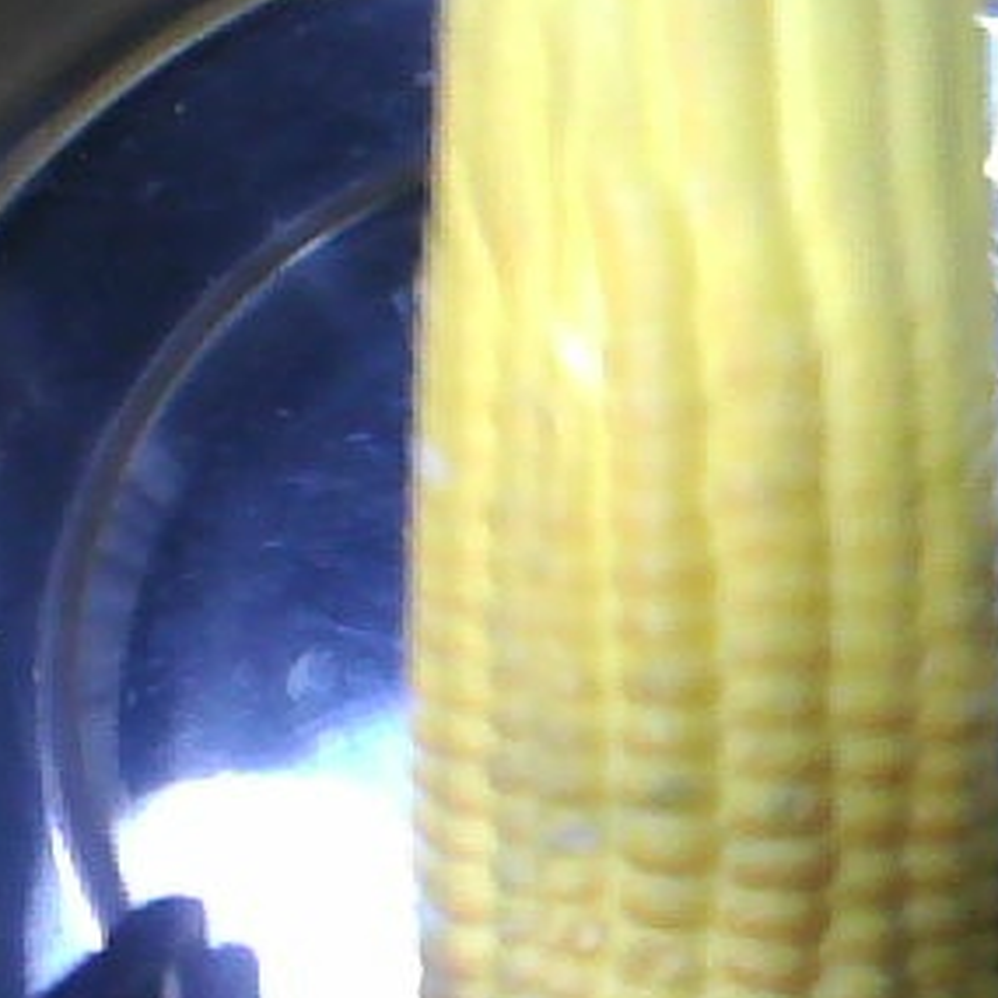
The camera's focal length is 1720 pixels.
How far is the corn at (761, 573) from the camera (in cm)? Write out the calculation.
Real span: about 4.0 cm
Endpoints: (414, 578), (991, 570)
Apparent span = sqrt((991 - 414)^2 + (578 - 570)^2) = 577 px
Depth = focal length * real span / apparent span = 1720 * 4.0 / 577 = 11.9 cm
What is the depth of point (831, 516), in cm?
11.0
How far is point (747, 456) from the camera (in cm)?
10.9
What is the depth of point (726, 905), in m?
0.11
